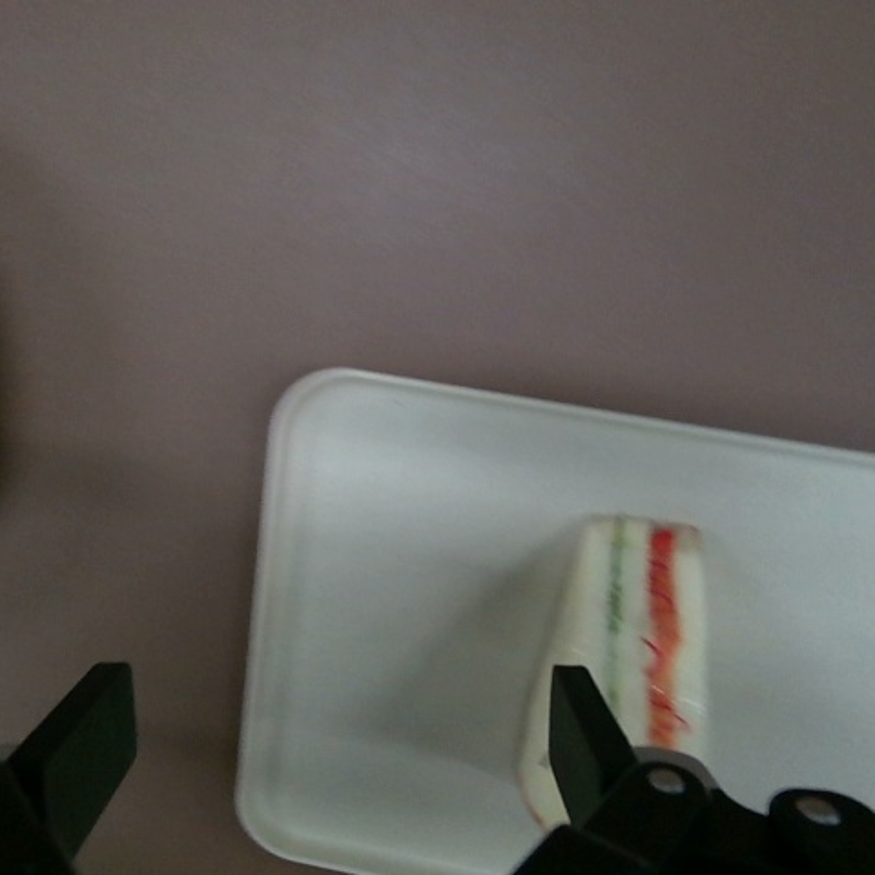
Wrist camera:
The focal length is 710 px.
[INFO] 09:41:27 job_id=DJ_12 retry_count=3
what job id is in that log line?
DJ_12
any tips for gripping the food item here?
Squeeze gently, it's soft and crushes easily.
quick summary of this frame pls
A gripper's black jaws are over a white tray holding a sandwich, on a plain brownish-grey surface.
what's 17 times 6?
17 times 6 is 102.
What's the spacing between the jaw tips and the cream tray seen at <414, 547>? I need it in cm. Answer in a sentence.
Measured at the fingertips, my distance to the cream tray seen at <414, 547> is 17.0cm.
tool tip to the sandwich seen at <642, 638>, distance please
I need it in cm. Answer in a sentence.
The sandwich seen at <642, 638> is located 16.3cm from the end effector's fingertips.
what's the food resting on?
The sandwich is resting on a white tray.
